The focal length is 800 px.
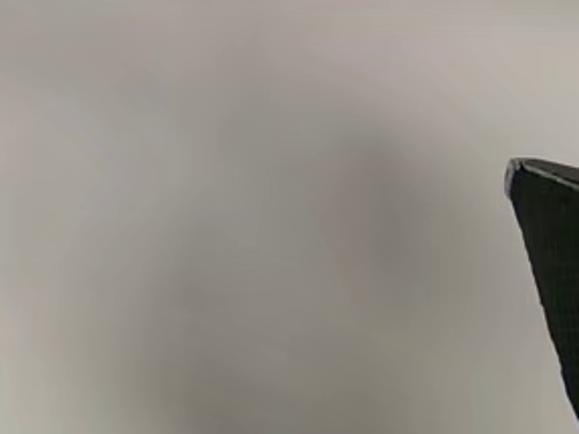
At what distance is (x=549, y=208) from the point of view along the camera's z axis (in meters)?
0.10

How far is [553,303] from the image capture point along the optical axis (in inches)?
3.91

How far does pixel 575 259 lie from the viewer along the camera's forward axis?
0.307 ft

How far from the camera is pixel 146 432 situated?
6.75 inches

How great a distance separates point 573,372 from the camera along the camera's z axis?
0.10 metres

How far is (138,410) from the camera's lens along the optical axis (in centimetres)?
17.4
